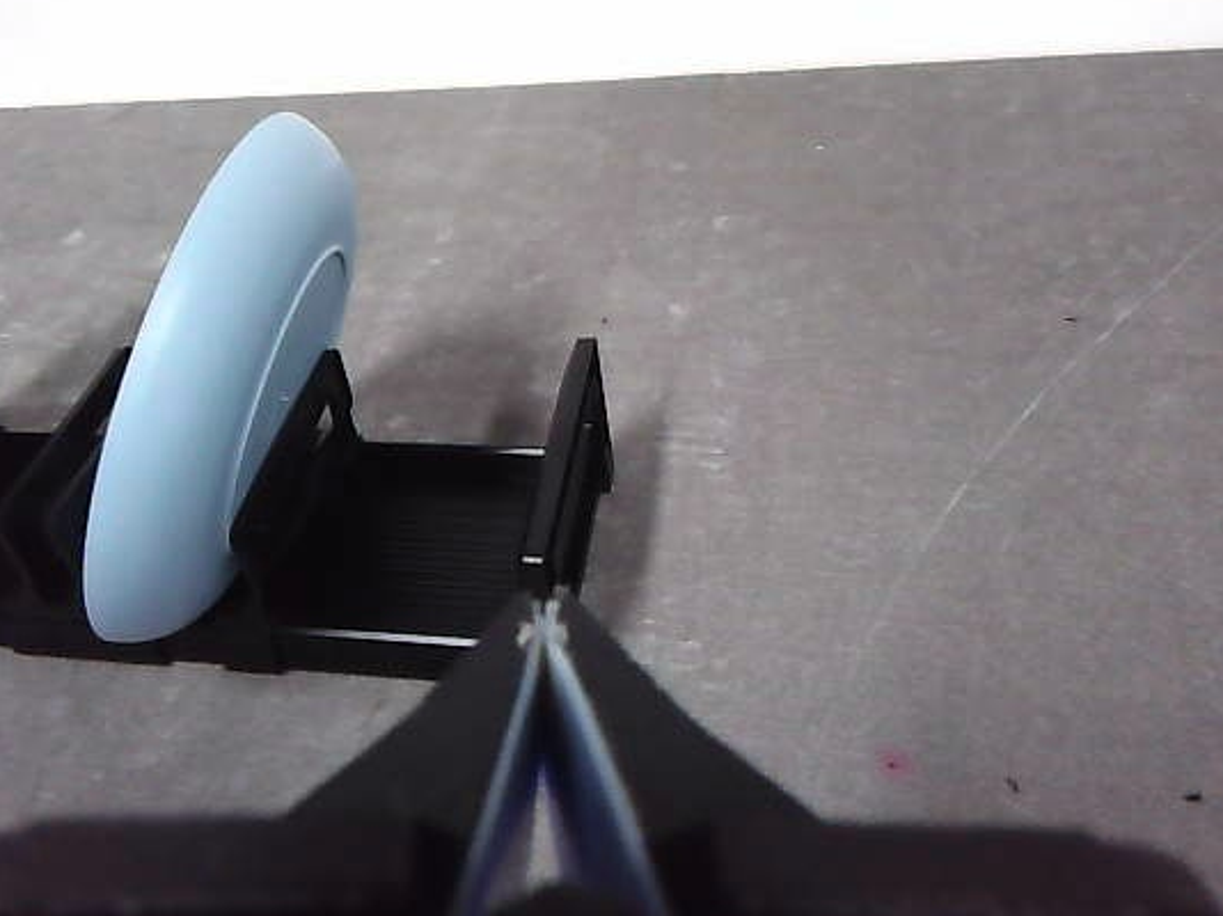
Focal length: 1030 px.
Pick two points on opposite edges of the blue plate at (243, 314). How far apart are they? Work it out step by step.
Physical size: about 18.0 cm
Edges: (105, 638), (324, 136)
Size in pixels = sqrt((324 - 105)^2 + (638 - 136)^2) = 548 px
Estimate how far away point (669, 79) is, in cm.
74.1
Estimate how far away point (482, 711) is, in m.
0.096
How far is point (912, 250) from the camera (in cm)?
55.0
